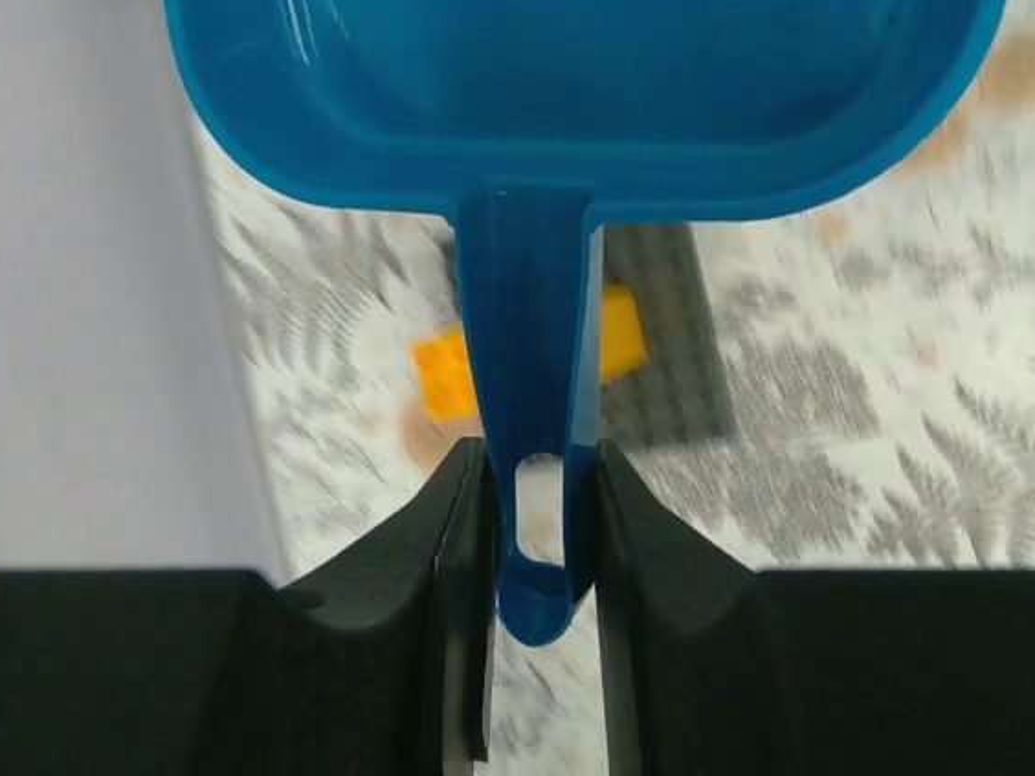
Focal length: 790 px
A gripper closing on the dustpan handle needs an opening of about 1.8 centimetres.
The range from the camera to the bright blue plastic dustpan is 12.6 centimetres.
The actual distance between the bright blue plastic dustpan @ (542, 68) and the dustpan handle @ (525, 235) is close to 2.9 centimetres.
Measured along its longest side, the dustpan handle is about 7.5 centimetres.
